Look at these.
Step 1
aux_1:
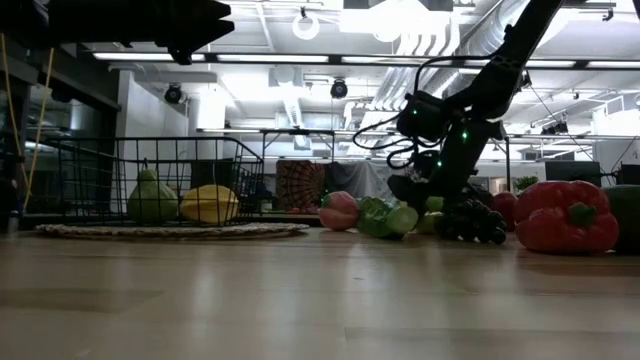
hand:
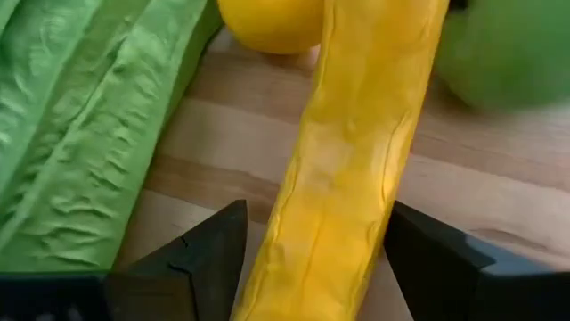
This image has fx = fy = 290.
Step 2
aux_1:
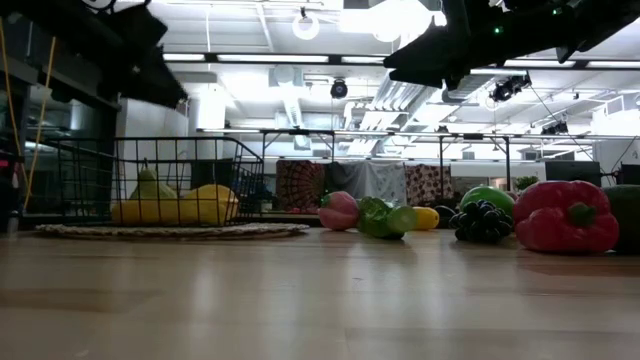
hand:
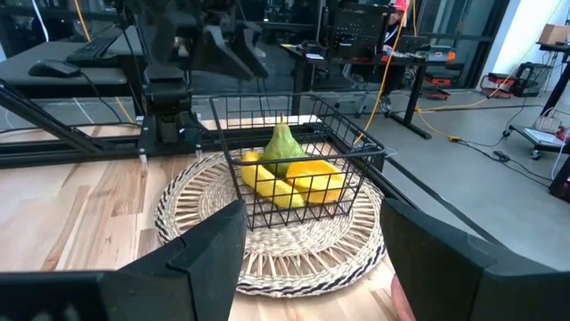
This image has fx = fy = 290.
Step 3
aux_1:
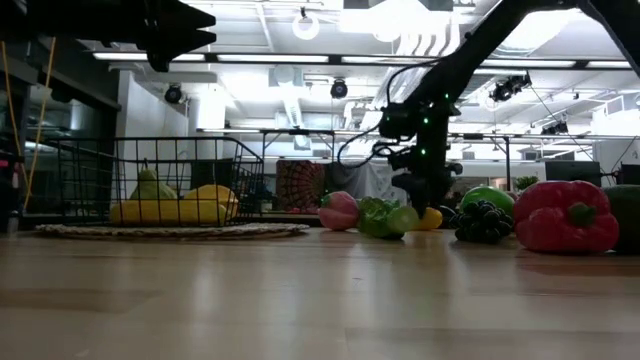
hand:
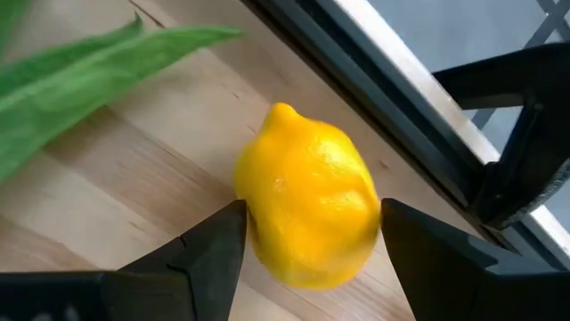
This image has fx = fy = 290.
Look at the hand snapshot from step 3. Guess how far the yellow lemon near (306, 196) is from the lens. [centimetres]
9.2 cm

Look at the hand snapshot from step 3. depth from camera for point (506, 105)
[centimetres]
15.9 cm

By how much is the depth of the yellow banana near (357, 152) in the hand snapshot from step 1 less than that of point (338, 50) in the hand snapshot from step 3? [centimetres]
3.3 cm

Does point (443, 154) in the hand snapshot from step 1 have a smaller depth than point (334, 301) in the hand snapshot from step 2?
Yep

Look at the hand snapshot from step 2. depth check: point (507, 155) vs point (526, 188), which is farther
Point (507, 155)

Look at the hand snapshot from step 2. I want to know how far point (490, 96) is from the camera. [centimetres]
445.2 cm

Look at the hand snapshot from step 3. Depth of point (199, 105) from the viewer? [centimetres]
12.2 cm

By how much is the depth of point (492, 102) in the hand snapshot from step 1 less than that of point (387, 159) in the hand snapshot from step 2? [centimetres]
230.9 cm

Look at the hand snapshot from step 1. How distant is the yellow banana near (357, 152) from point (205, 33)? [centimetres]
8.5 cm

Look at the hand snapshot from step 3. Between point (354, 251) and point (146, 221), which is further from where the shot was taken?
Point (146, 221)

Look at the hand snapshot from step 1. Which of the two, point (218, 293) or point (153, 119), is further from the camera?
Point (153, 119)

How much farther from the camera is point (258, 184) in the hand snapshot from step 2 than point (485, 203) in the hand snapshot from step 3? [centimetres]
31.5 cm

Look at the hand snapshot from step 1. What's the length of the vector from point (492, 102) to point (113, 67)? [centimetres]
13.0 cm

